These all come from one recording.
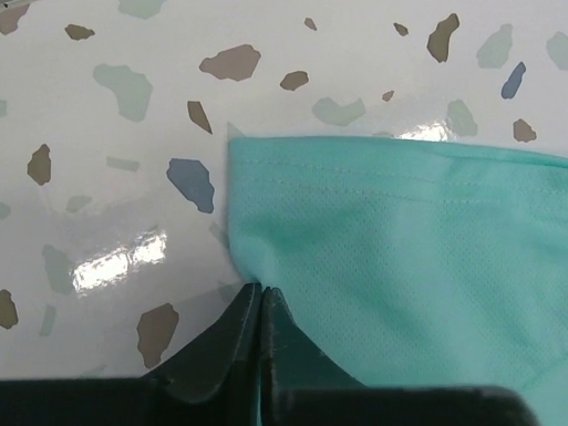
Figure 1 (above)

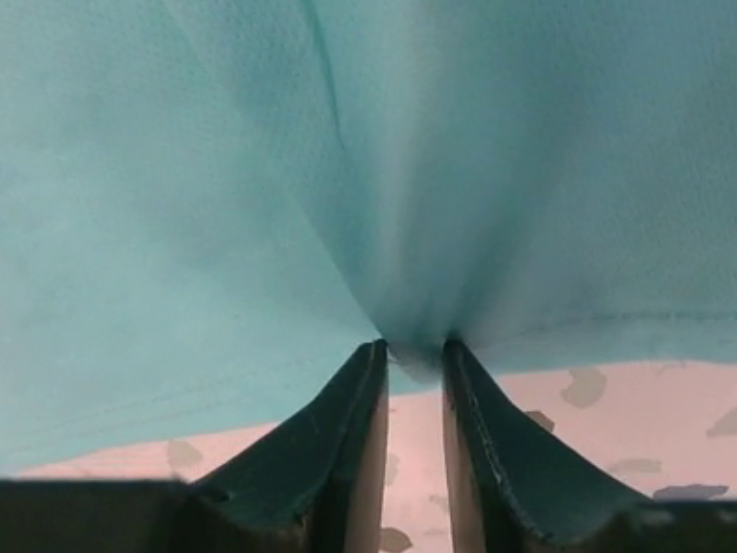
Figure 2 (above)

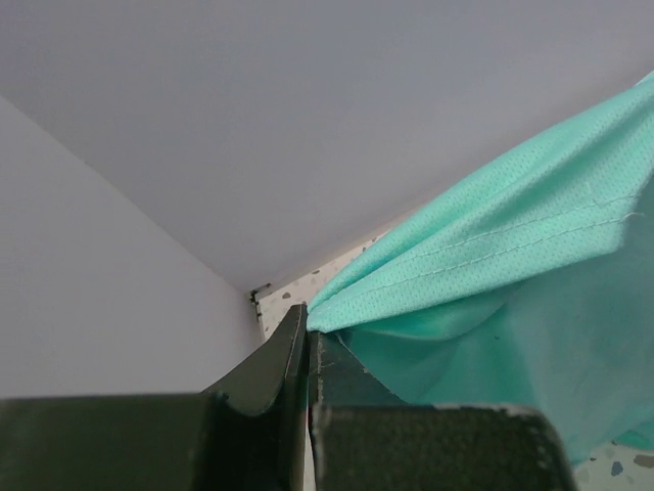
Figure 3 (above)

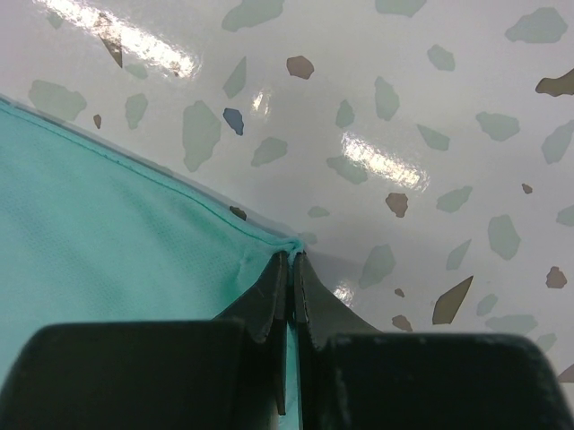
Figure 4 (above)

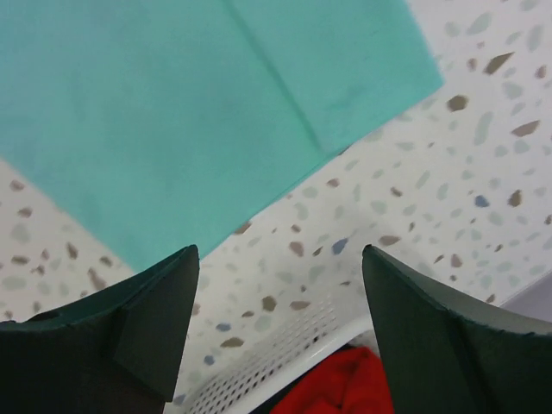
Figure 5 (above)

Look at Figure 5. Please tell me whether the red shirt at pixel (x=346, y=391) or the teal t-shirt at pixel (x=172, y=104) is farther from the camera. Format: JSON {"result": "red shirt"}
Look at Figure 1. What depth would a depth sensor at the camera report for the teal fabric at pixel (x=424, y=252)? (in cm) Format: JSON {"result_cm": 15.6}
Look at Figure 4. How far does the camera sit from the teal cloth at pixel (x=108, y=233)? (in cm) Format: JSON {"result_cm": 14.9}
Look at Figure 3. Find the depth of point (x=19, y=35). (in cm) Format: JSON {"result_cm": 46.0}
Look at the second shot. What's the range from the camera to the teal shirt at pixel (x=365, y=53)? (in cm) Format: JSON {"result_cm": 11.3}
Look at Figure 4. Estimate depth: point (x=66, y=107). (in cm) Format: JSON {"result_cm": 13.7}
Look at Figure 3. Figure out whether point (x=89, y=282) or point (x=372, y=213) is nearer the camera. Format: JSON {"result": "point (x=89, y=282)"}
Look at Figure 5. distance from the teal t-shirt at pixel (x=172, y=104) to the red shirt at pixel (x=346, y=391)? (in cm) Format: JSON {"result_cm": 32.7}
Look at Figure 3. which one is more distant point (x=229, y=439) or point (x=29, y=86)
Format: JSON {"result": "point (x=29, y=86)"}
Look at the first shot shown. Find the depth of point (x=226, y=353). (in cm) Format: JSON {"result_cm": 8.7}
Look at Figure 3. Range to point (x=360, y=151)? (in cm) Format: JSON {"result_cm": 65.6}
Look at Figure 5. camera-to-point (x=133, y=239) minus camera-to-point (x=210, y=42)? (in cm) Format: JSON {"result_cm": 5.9}
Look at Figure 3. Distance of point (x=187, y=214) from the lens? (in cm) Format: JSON {"result_cm": 67.1}
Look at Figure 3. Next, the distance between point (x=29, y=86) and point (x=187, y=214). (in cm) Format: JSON {"result_cm": 26.6}
